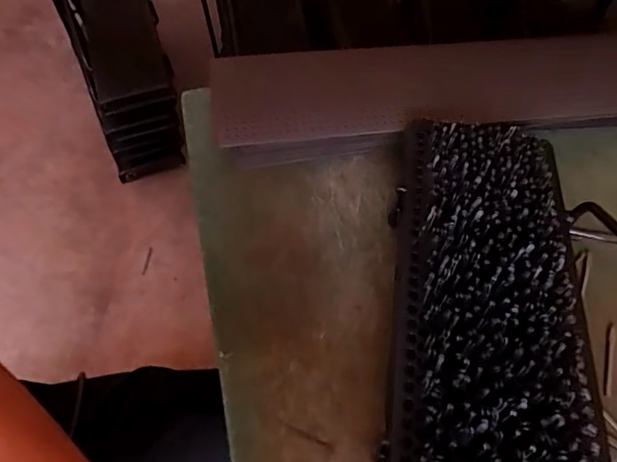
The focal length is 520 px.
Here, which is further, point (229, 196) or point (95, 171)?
point (95, 171)

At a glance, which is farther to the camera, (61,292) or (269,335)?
(61,292)

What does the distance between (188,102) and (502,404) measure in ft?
1.492

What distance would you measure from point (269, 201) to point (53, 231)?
0.831 meters

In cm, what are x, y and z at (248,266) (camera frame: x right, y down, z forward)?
(-5.5, 3.2, 49.4)

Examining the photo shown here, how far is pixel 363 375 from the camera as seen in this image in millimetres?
436

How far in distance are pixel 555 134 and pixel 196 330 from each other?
2.527 ft

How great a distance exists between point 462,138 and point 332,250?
0.548ft

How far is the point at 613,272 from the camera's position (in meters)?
0.503

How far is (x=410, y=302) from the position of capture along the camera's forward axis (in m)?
0.408

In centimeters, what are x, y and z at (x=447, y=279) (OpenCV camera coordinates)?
(10.7, 3.7, 39.7)

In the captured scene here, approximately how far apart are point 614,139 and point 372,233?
1.183 ft

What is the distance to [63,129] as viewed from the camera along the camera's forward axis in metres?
1.313

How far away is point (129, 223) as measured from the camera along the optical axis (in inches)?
46.99

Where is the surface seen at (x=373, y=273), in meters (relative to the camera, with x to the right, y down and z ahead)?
(0.063, 0.040, 0.497)

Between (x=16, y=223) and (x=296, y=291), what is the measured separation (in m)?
0.946

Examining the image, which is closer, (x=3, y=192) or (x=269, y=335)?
(x=269, y=335)

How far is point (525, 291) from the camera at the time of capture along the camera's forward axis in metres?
0.389

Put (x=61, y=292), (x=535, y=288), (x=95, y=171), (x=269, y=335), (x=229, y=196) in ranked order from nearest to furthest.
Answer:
(x=535, y=288) → (x=269, y=335) → (x=229, y=196) → (x=61, y=292) → (x=95, y=171)

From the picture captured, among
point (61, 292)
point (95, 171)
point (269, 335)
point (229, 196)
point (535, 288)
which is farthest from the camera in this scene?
point (95, 171)

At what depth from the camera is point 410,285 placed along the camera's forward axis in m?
0.416

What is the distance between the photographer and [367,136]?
0.557 meters

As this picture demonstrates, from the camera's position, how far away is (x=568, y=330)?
37.5 centimetres
